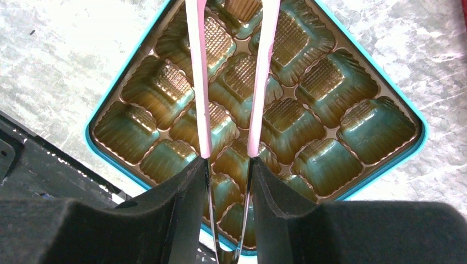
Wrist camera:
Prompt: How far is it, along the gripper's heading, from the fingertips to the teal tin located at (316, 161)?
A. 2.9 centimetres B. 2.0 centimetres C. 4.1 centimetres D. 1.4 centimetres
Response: C. 4.1 centimetres

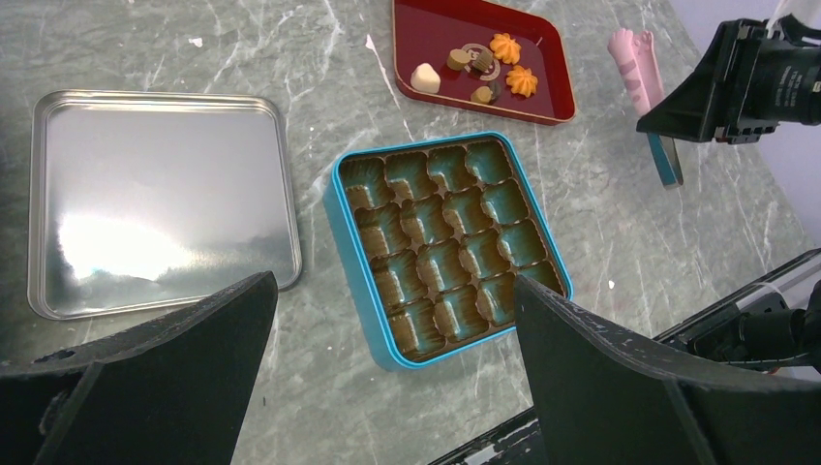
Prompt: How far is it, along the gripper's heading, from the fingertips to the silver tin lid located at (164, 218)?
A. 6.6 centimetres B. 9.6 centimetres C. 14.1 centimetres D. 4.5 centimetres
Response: C. 14.1 centimetres

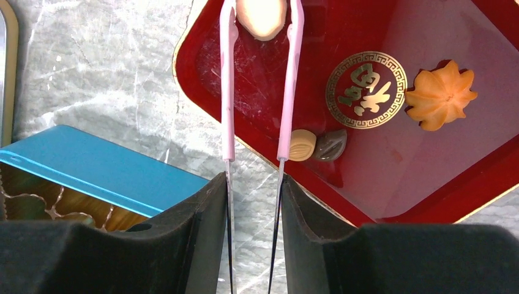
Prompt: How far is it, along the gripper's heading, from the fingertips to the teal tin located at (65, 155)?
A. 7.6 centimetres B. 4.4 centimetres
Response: B. 4.4 centimetres

